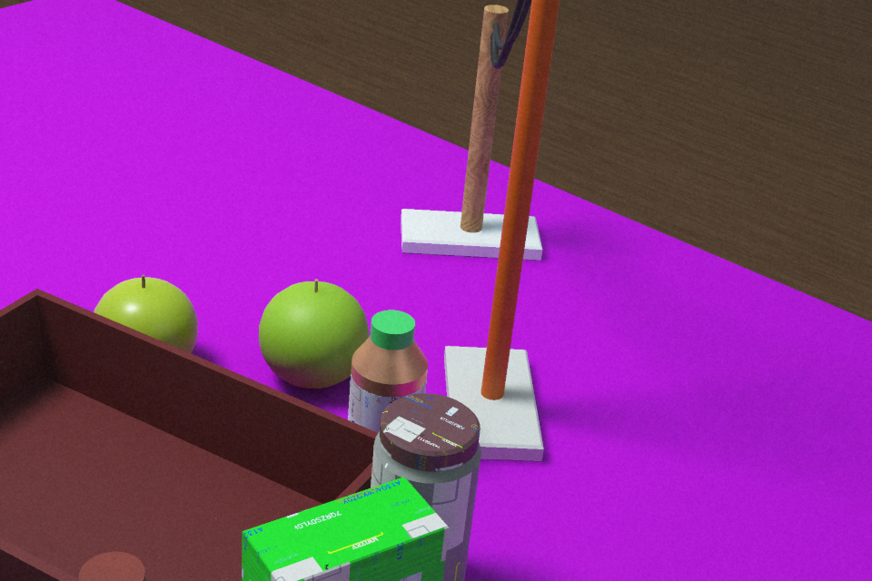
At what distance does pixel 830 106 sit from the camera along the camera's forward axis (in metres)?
3.85

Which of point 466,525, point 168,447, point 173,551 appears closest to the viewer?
point 466,525

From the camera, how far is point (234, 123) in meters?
1.39

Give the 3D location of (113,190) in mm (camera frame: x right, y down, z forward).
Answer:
(-307, -96, 1237)

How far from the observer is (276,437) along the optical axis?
875mm

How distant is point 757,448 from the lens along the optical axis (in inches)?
38.61

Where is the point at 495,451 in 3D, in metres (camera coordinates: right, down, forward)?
(0.043, 0.116, 0.936)

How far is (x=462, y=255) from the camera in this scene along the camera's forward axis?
3.887 ft

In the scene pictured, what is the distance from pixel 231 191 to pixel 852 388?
0.60m

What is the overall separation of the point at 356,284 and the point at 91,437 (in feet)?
0.97

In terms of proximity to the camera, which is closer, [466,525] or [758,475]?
[466,525]

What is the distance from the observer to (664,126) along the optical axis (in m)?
3.62

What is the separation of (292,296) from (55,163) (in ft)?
1.40

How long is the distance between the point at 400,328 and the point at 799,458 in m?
0.33

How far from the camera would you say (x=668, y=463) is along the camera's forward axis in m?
0.96

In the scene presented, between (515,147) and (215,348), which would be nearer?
(515,147)

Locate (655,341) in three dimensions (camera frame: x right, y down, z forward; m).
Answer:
(0.185, 0.043, 1.094)

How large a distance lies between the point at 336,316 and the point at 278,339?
0.05 m

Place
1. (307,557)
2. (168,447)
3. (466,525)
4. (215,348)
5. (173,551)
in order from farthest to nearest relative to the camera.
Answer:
1. (215,348)
2. (168,447)
3. (173,551)
4. (466,525)
5. (307,557)

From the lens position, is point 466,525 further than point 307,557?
Yes

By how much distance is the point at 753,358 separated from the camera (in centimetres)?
108.6

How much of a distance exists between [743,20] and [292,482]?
387.6 cm

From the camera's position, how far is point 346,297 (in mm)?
977
